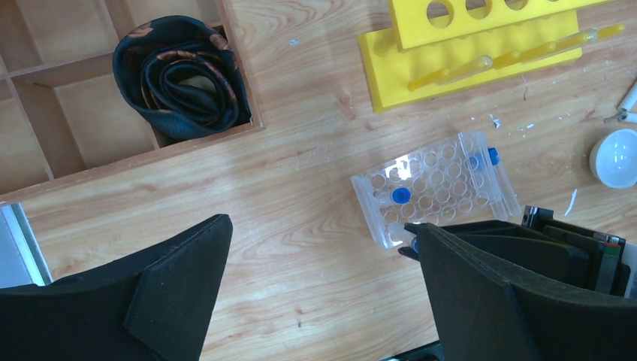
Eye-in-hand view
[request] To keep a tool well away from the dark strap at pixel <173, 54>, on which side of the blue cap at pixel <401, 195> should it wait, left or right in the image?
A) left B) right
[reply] B) right
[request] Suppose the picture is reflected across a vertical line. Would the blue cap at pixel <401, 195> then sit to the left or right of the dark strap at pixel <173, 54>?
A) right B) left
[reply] B) left
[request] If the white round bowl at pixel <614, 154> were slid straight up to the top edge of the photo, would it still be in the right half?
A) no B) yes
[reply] B) yes
